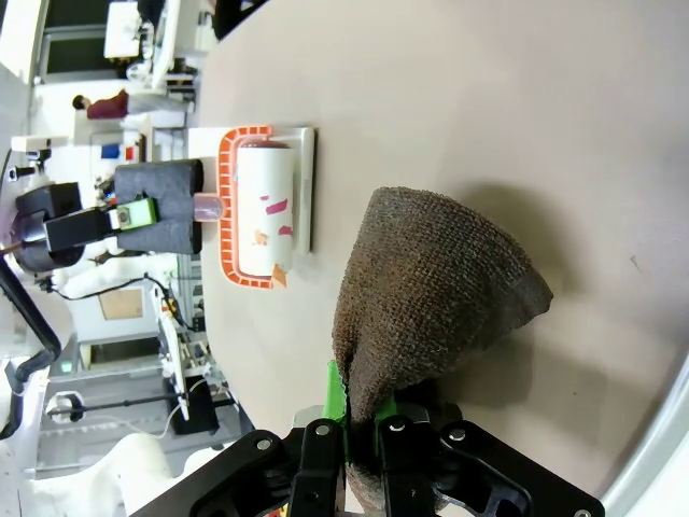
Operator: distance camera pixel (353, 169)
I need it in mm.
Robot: about 273 millimetres
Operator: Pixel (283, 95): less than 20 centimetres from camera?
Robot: no
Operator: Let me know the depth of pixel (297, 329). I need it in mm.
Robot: about 384 millimetres
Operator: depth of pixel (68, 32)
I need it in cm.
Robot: about 356.2 centimetres
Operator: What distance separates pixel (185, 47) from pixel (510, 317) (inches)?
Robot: about 58.0 inches
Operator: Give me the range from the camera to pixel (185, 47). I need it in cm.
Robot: about 118.8 centimetres
